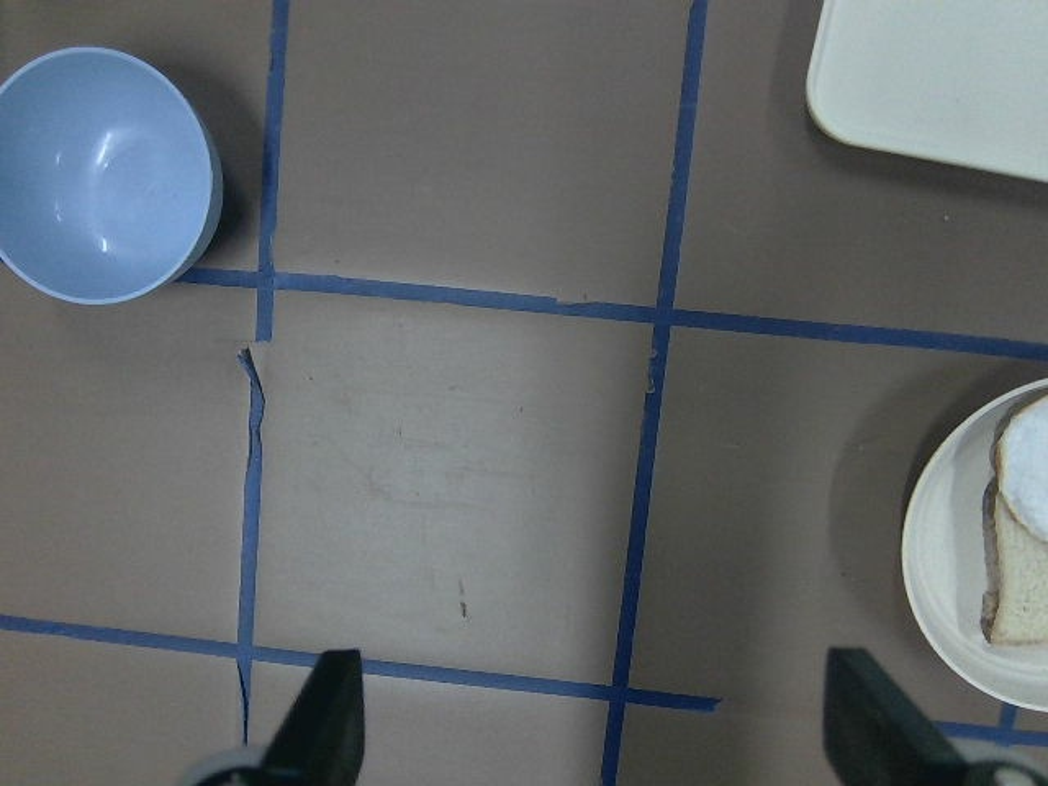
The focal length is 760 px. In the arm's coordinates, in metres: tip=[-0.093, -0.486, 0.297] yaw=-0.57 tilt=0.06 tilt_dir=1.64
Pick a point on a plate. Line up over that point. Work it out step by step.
Plate: pixel (944, 552)
Where the gripper would land: (571, 457)
Offset right in the image ≈ 0.221 m
Offset up in the image ≈ -0.061 m
Image right, in the arm's axes = (cos(yaw), sin(yaw)) = (cos(-0.57), sin(-0.57)) = (0.842, -0.540)
Image up, in the arm's axes = (-sin(yaw), cos(yaw)) = (0.540, 0.842)
Move = offset right × image right + offset up × image up = 0.221 × (0.842, -0.540) + (-0.061) × (0.540, 0.842) = (0.153, -0.171) m
New position = tip + move = (-0.093, -0.486) + (0.153, -0.171) = (0.060, -0.657) m
Length of the move = √(0.153² + (-0.171)²) = 0.229 m
Lined up to begin with (within 0.02 m)? 0.229 ≥ 0.02, so no
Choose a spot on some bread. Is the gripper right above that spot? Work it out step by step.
Bread: pixel (1017, 495)
Where the gripper would land: (571, 457)
Offset right in the image ≈ 0.251 m
Offset up in the image ≈ -0.022 m
Image right, in the arm's axes = (cos(yaw), sin(yaw)) = (cos(-0.57), sin(-0.57)) = (0.842, -0.540)
Image up, in the arm's axes = (-sin(yaw), cos(yaw)) = (0.540, 0.842)
Move = offset right × image right + offset up × image up = 0.251 × (0.842, -0.540) + (-0.022) × (0.540, 0.842) = (0.199, -0.154) m
New position = tip + move = (-0.093, -0.486) + (0.199, -0.154) = (0.106, -0.640) m
Length of the move = √(0.199² + (-0.154)²) = 0.252 m
Lined up (within 0.02 m)? 0.252 ≥ 0.02, so no
